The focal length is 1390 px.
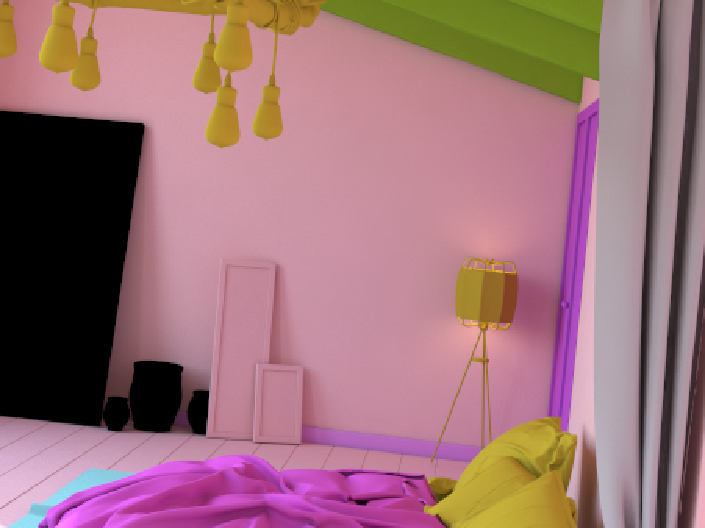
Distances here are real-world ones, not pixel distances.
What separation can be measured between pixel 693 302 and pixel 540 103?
6095mm

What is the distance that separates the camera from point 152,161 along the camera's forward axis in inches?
404

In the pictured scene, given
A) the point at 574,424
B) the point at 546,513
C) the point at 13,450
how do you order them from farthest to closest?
1. the point at 13,450
2. the point at 574,424
3. the point at 546,513

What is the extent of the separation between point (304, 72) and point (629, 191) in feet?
20.4

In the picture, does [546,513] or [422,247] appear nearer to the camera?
[546,513]

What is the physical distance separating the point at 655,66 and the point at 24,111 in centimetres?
705

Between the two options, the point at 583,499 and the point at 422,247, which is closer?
the point at 583,499

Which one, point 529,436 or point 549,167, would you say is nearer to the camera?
point 529,436

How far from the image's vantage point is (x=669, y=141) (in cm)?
409

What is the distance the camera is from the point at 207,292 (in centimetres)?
1027

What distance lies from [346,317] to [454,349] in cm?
82

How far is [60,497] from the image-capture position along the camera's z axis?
774cm

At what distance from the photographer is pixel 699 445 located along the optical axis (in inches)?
163

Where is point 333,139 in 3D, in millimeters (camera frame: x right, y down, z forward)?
(-139, -915, 10146)

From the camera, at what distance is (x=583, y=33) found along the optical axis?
8127 mm

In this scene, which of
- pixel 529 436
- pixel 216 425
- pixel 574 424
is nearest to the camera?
pixel 529 436

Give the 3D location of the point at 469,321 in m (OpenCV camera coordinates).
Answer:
(0.85, 0.41, 10.12)

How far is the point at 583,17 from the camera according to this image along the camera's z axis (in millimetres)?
6329

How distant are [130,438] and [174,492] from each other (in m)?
3.50

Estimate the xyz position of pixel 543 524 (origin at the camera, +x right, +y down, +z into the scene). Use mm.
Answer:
(793, 1080, 5884)

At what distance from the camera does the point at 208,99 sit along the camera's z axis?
10208mm

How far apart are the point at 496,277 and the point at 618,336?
17.8ft

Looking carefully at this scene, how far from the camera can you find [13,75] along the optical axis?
10313mm
